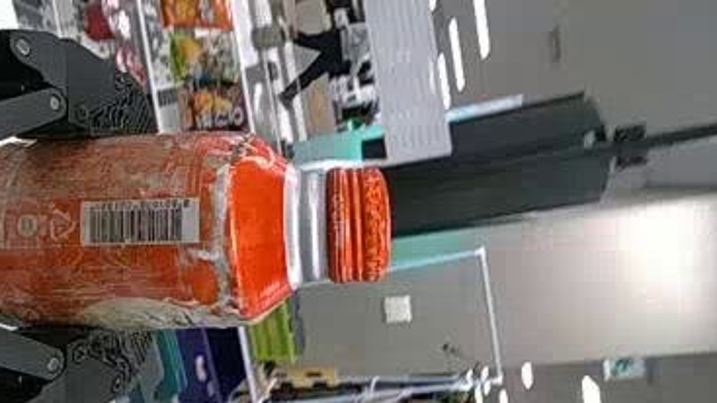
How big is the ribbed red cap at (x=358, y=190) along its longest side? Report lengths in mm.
36

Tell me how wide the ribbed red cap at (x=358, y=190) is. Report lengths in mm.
20

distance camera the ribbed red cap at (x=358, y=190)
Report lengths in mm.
133

